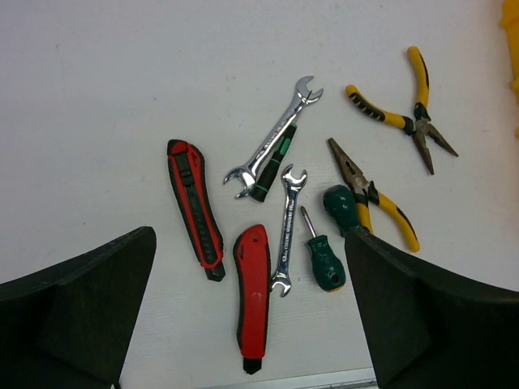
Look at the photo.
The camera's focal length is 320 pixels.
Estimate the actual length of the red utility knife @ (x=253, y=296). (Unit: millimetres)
I'd put the red utility knife @ (x=253, y=296) at 154 mm.
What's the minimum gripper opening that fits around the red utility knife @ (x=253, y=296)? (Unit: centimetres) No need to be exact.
About 3 cm.
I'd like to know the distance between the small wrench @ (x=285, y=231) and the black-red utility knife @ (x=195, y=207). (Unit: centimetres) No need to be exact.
I get 10 cm.
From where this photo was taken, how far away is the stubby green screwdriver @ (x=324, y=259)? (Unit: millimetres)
Maybe 335 mm.
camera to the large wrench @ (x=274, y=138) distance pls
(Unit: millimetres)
Roughly 365 mm.
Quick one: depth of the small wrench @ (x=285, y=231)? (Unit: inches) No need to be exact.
The depth is 14 in.
